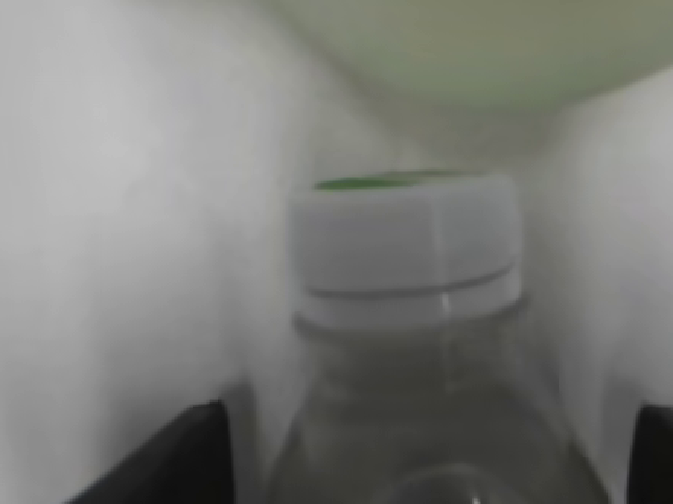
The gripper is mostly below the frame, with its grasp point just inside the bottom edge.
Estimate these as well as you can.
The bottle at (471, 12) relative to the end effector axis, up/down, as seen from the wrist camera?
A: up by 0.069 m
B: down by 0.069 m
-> A
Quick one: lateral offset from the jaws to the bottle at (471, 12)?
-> Right by 0.007 m
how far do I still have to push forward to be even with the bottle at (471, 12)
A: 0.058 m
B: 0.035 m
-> B
